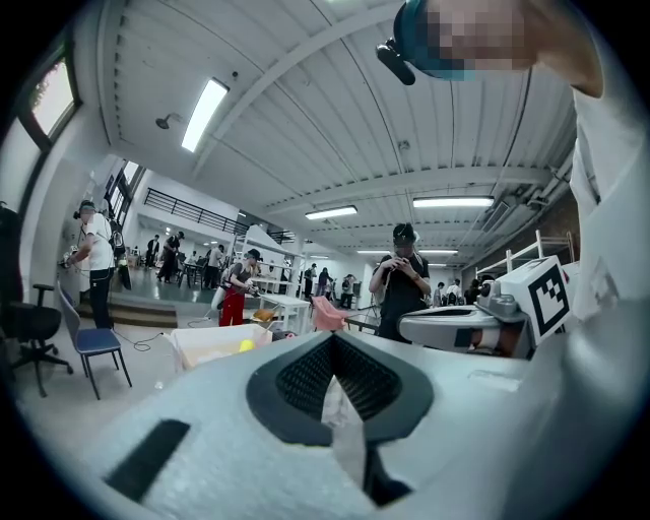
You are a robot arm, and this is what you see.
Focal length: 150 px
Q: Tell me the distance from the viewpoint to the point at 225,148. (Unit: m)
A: 1.78 metres
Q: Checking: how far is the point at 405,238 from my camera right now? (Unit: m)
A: 1.15 metres
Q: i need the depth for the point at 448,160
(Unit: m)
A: 1.50 metres
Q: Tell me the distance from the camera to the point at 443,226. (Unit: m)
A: 3.16 metres
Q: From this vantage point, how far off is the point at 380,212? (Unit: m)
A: 3.34 metres
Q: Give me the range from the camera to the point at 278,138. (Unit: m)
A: 1.64 metres
